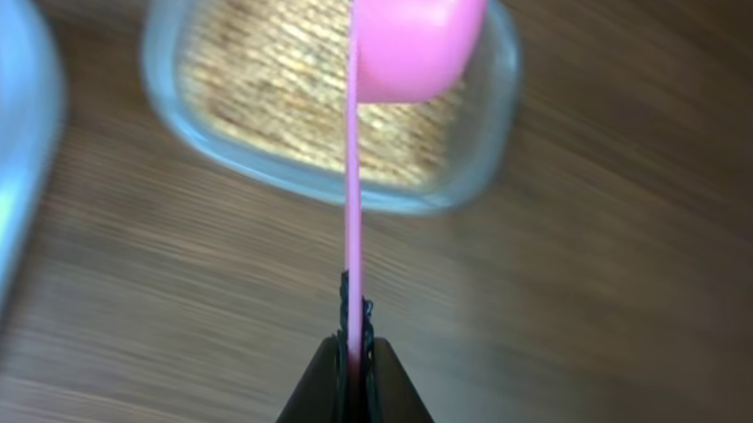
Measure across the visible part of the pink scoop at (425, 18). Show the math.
Physical size ≈ 3.0 cm
Edge pixels: (355, 18), (482, 18)
Apparent size = 482 - 355 = 127 px
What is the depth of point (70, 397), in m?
0.244
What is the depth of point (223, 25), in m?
0.221
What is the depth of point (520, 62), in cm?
30.9
